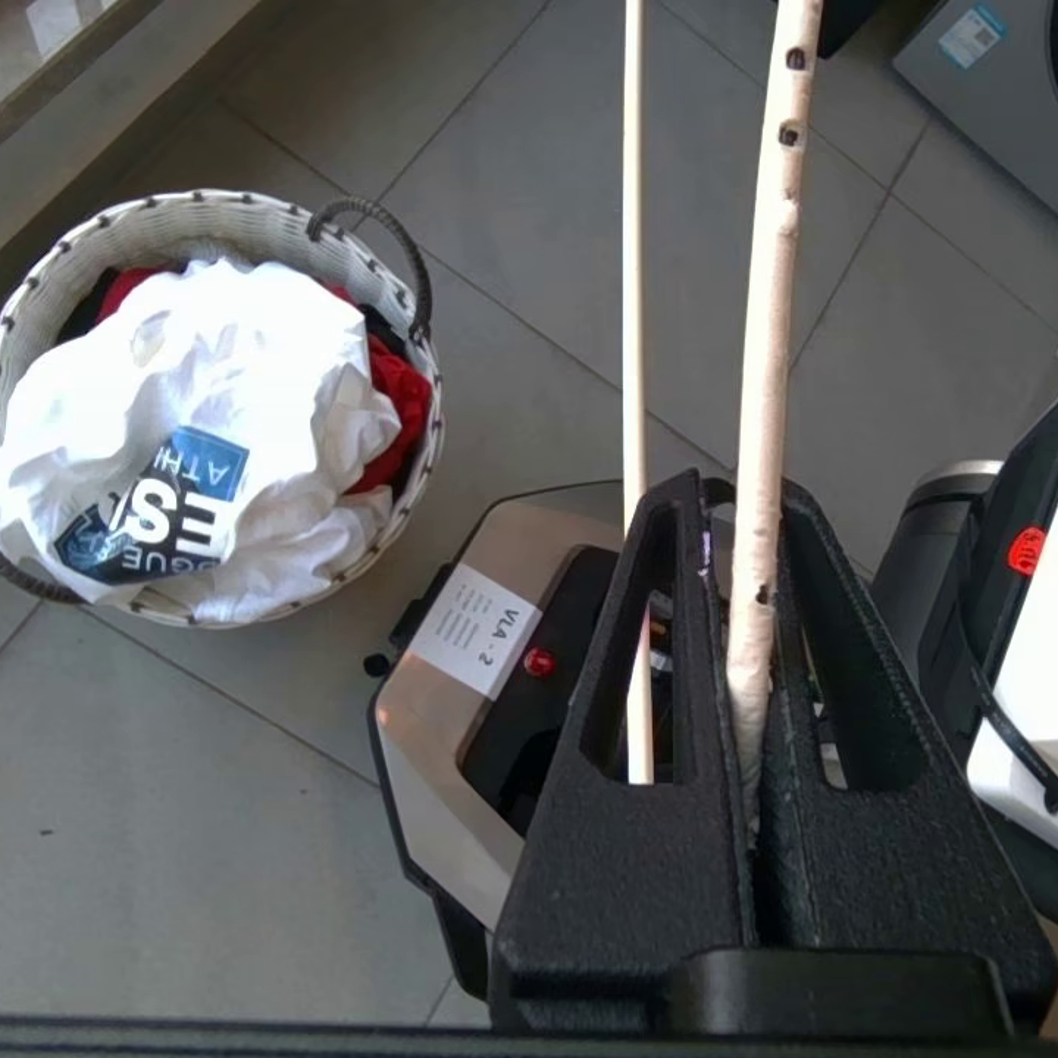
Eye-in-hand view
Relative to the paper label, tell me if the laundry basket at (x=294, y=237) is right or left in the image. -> Left
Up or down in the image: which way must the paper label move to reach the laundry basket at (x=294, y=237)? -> Up
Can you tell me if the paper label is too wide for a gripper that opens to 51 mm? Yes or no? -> Yes
